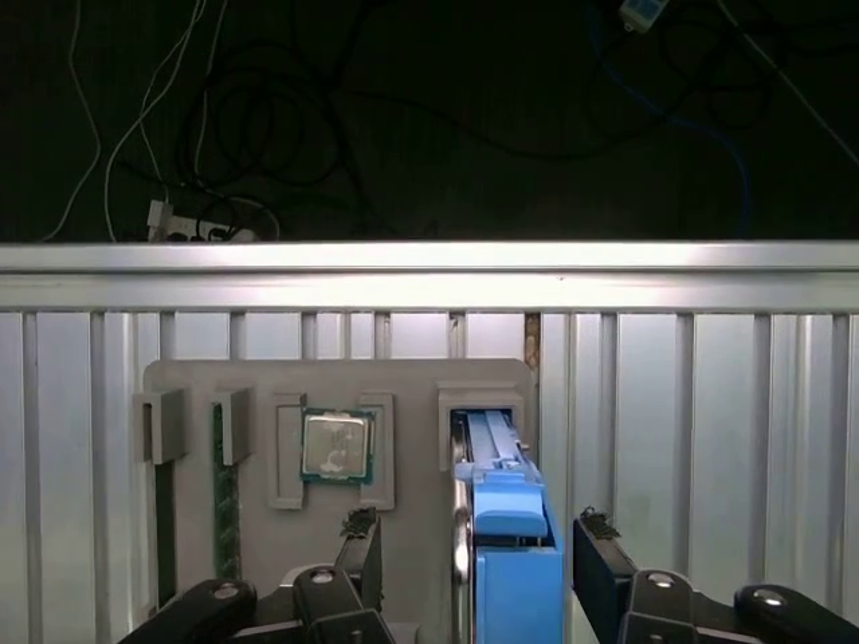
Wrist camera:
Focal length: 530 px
If the robot pushed the processor chip at (336, 446) sideways toward the disk, would it push to the right or left, as seen by the camera?

right

If the processor chip at (336, 446) is towed to the right on screen, is it being pulled toward the disk?

yes

If this photo were converted to a disparity image with closer points shown lighter, which would be darker, the disk or the processor chip at (336, 446)?

the processor chip

